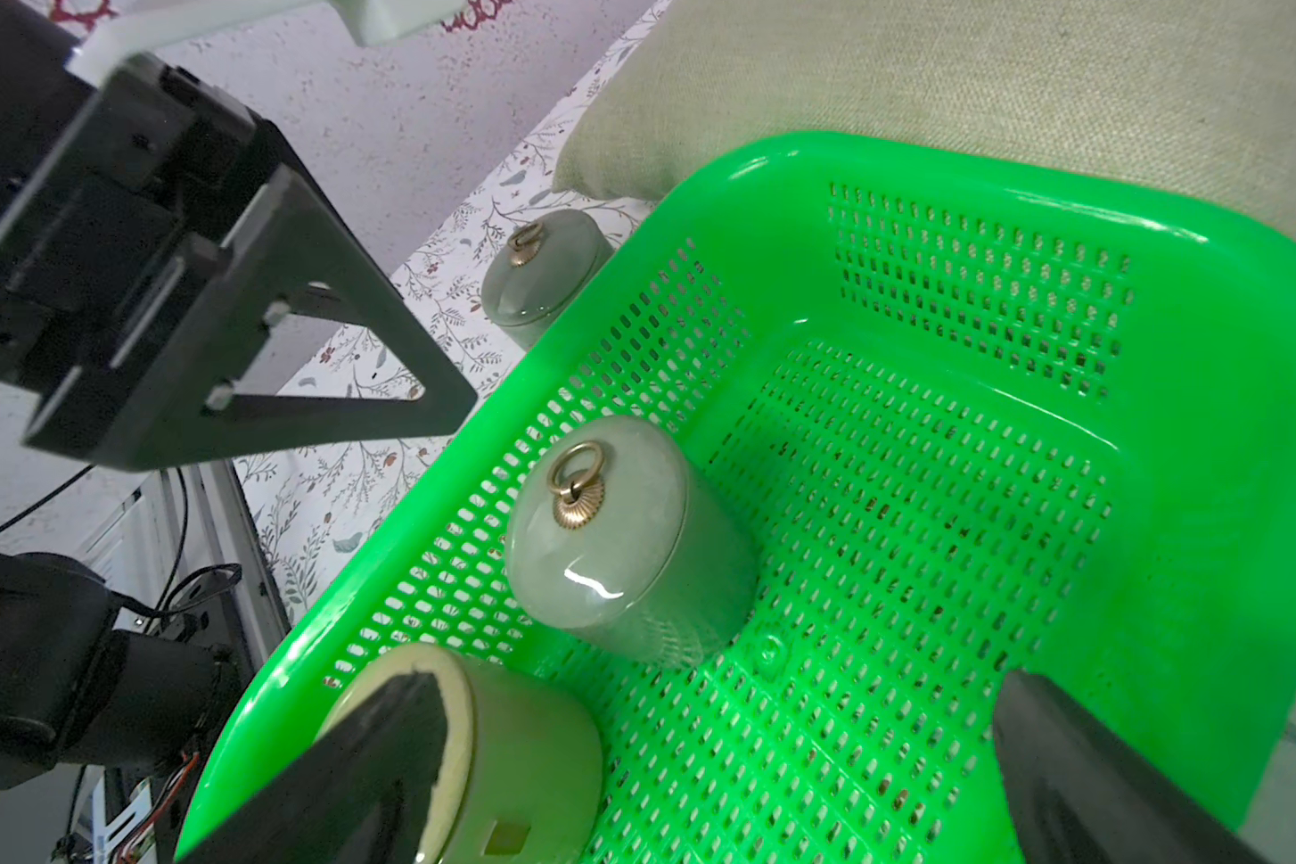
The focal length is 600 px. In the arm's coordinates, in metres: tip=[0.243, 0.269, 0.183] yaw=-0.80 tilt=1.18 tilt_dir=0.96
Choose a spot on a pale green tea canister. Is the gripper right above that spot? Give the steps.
Pale green tea canister: at (632, 566)
Going straight down, the gripper lands at: (912, 813)
Error right in the picture ≈ -0.070 m
Error up in the picture ≈ 0.062 m
Picture right, in the arm's axes = (cos(yaw), sin(yaw)) = (cos(-0.80), sin(-0.80)) = (0.697, -0.717)
Picture up, in the arm's axes = (-sin(yaw), cos(yaw)) = (0.717, 0.697)
Move = error right × picture right + error up × picture up = -0.070 × (0.697, -0.717) + 0.062 × (0.717, 0.697) = (-0.004, 0.093) m
New position = tip + move = (0.243, 0.269) + (-0.004, 0.093) = (0.239, 0.362) m
Distance to move = √((-0.004)² + 0.093²) = 0.093 m
Lined up (within 0.02 m)? 0.093 ≥ 0.02, so no
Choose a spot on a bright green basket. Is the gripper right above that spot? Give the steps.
Bright green basket: at (1030, 402)
Going straight down, the gripper lands at: (912, 813)
Error right in the picture ≈ 0.081 m
Error up in the picture ≈ 0.143 m
Picture right, in the arm's axes = (cos(yaw), sin(yaw)) = (cos(-0.80), sin(-0.80)) = (0.697, -0.717)
Picture up, in the arm's axes = (-sin(yaw), cos(yaw)) = (0.717, 0.697)
Move = error right × picture right + error up × picture up = 0.081 × (0.697, -0.717) + 0.143 × (0.717, 0.697) = (0.159, 0.042) m
New position = tip + move = (0.243, 0.269) + (0.159, 0.042) = (0.402, 0.311) m
Distance to move = √(0.159² + 0.042²) = 0.164 m
Lined up (within 0.02 m)? 0.164 ≥ 0.02, so no
